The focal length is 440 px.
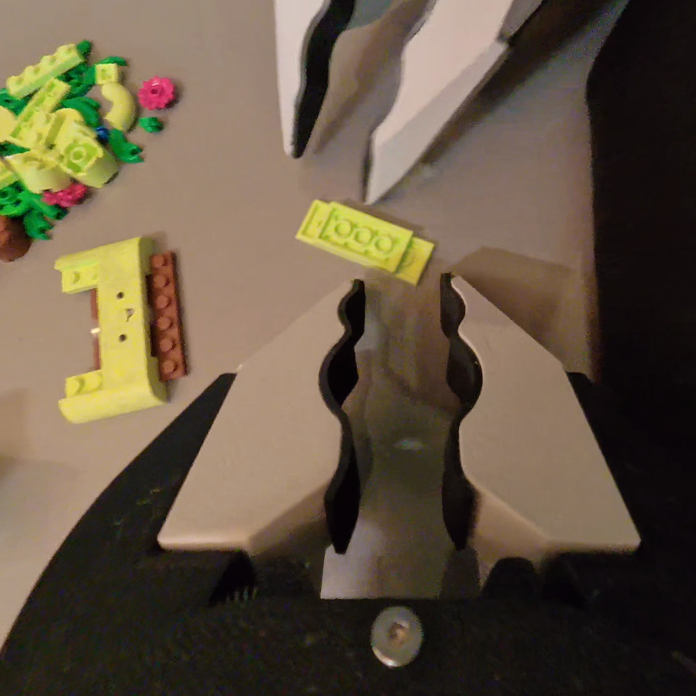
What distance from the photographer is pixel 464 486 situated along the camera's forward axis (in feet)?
0.232

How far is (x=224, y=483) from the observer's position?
76 millimetres

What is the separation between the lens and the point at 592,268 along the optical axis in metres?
0.139

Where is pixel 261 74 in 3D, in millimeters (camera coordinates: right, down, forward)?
(-33, -112, 184)

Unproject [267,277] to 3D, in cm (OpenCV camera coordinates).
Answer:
(-2.7, -2.7, 16.7)

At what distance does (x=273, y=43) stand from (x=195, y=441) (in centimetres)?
17.5

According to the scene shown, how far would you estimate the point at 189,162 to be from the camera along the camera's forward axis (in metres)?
0.184

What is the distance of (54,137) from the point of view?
0.630 feet

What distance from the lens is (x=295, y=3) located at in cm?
12.6

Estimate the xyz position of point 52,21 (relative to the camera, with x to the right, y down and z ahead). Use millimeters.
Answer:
(-128, -147, 214)

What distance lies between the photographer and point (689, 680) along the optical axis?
0.044 metres

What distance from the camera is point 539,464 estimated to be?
2.84 inches

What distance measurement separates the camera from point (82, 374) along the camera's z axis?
16.9cm

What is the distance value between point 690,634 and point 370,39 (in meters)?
0.205
